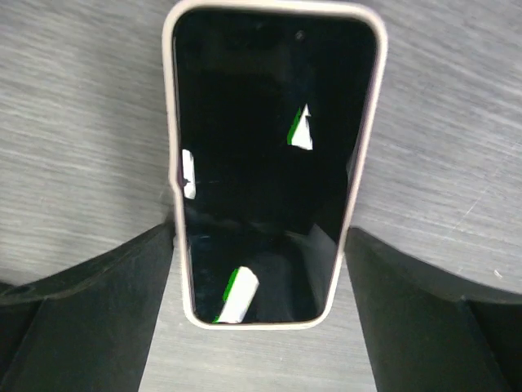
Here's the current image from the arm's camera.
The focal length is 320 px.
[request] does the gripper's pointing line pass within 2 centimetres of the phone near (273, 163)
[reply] no
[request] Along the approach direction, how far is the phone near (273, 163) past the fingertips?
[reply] about 1.1 centimetres
